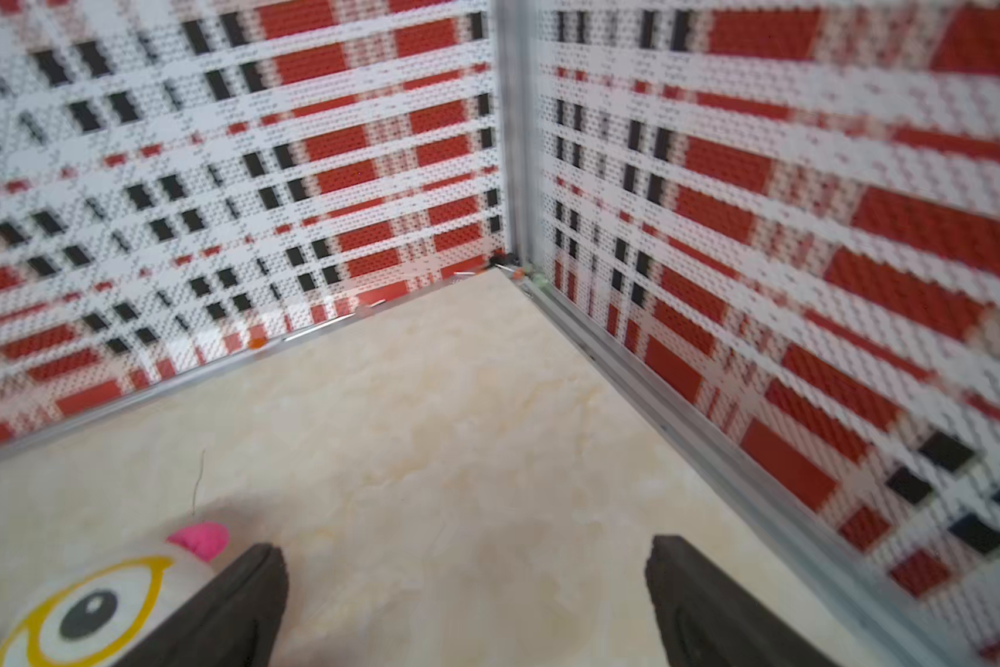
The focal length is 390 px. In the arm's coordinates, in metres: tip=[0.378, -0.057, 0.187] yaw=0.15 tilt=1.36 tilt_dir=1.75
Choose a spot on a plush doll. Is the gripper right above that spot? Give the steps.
Plush doll: pixel (85, 619)
Going straight down, the gripper lands: below the image
Gap right in the image ≈ -0.196 m
Gap up in the image ≈ 0.027 m
Image right, in the arm's axes = (cos(yaw), sin(yaw)) = (cos(0.15), sin(0.15)) = (0.989, 0.149)
Image up, in the arm's axes = (-sin(yaw), cos(yaw)) = (-0.149, 0.989)
Move = gap right * image right + gap up * image up = -0.196 * (0.989, 0.149) + 0.027 * (-0.149, 0.989) = (-0.198, -0.003) m
Target = tip + move = (0.378, -0.057) + (-0.198, -0.003) = (0.180, -0.060) m
Length of the move = sqrt((-0.198)^2 + (-0.003)^2) = 0.198 m
Lined up (within 0.02 m)? 0.198 >= 0.02, so no
